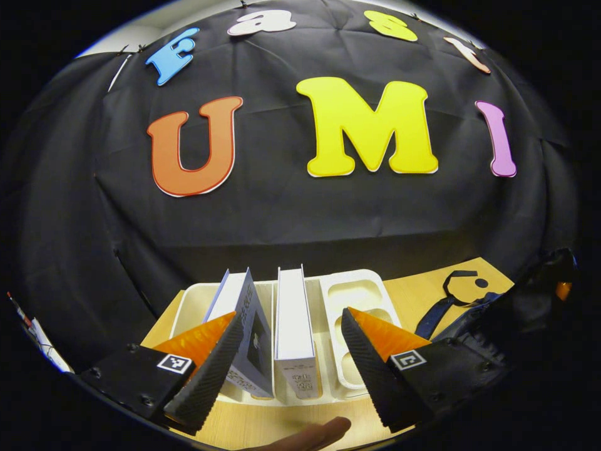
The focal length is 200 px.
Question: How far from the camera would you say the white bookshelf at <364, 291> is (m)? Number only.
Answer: 0.287

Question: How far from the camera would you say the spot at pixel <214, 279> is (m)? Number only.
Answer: 0.531

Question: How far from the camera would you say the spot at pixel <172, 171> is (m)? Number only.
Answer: 0.419

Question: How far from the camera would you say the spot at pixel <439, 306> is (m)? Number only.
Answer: 0.360

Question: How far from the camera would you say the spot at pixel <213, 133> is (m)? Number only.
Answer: 0.394

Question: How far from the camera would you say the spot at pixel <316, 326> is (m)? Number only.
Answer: 0.348

